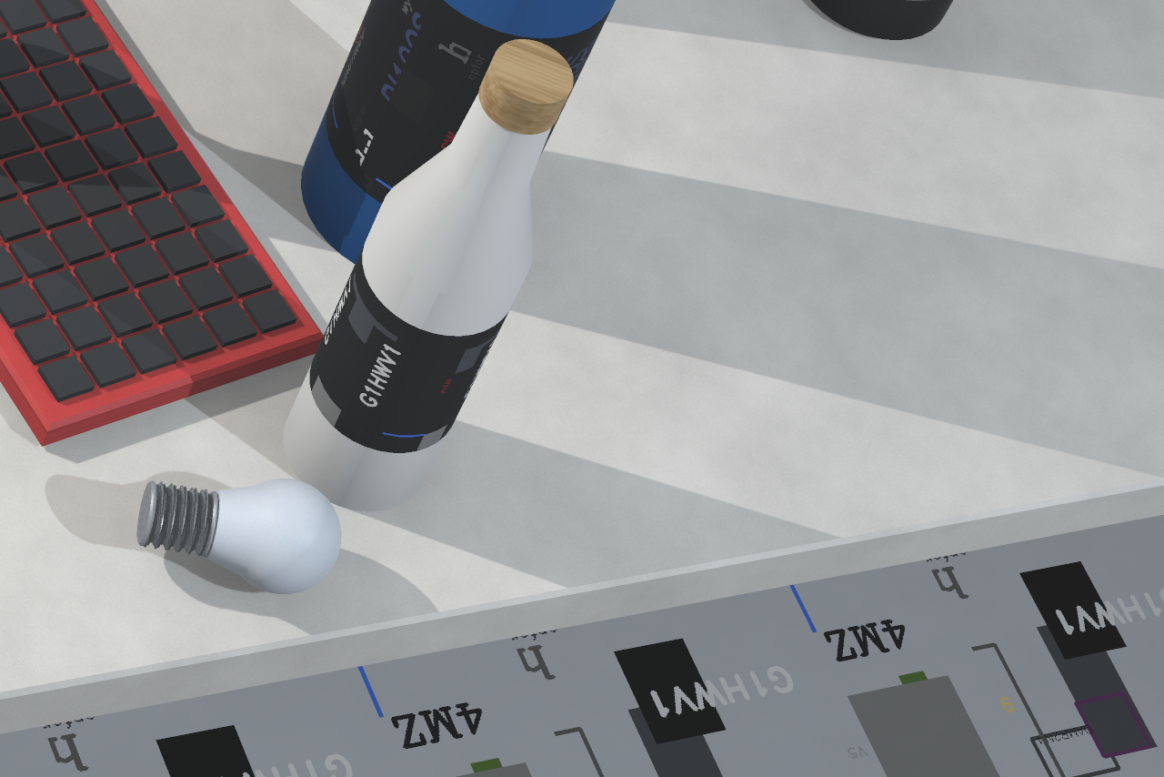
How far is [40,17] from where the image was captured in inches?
63.61

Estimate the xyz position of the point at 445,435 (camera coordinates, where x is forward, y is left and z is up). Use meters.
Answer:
(1.520, 0.053, -0.018)

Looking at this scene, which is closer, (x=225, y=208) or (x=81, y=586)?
(x=81, y=586)

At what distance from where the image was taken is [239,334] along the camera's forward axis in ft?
5.080

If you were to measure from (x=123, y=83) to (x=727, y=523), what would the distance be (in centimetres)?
30.8

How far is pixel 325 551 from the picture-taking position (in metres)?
1.476

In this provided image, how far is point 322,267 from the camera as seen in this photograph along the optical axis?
1.606 m

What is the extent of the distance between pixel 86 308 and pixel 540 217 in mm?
223

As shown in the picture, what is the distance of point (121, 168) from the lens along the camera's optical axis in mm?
1581

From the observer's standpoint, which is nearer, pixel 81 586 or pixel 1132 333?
pixel 81 586

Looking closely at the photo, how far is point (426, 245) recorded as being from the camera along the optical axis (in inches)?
56.13

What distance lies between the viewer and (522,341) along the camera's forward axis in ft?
5.304

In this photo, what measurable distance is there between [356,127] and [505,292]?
159mm

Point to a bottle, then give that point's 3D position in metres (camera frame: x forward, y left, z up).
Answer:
(428,295), at (1.435, 0.056, 0.034)

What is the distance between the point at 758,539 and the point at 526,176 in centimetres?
24.7

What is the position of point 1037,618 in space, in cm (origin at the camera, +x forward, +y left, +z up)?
(281.2, -32.7, -16.5)

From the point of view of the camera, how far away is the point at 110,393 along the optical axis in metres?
1.514

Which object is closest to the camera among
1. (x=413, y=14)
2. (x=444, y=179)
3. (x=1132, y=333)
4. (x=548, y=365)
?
(x=444, y=179)
